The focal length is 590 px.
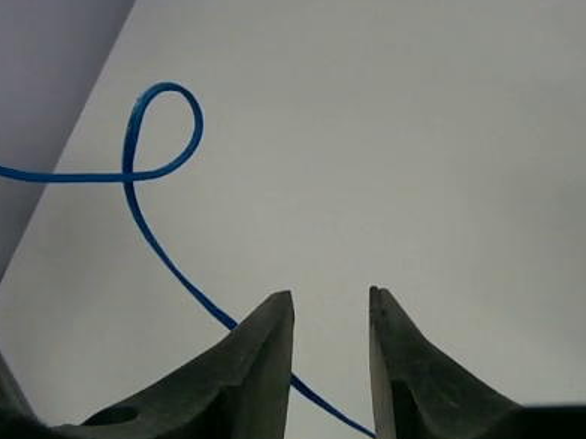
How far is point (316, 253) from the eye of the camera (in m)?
0.359

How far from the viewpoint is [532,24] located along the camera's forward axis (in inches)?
11.82

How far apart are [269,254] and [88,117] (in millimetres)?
355

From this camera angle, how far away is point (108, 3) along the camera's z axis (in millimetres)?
716

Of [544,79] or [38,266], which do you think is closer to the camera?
[544,79]

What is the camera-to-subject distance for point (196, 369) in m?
0.096

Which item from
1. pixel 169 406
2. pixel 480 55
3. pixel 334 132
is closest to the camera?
pixel 169 406

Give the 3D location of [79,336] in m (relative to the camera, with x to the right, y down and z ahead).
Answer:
(-0.181, 0.100, 0.521)

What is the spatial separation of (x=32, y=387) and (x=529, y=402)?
460mm

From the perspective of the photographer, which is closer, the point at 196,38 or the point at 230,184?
the point at 230,184

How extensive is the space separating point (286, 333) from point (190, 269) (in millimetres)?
315

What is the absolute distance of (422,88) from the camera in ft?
1.115

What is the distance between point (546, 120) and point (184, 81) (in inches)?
13.51

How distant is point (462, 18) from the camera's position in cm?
33.4

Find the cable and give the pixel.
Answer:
(156,245)

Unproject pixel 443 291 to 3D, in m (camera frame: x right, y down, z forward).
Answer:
(0.075, 0.036, 0.290)

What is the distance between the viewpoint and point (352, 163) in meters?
0.361

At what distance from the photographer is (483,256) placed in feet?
0.920
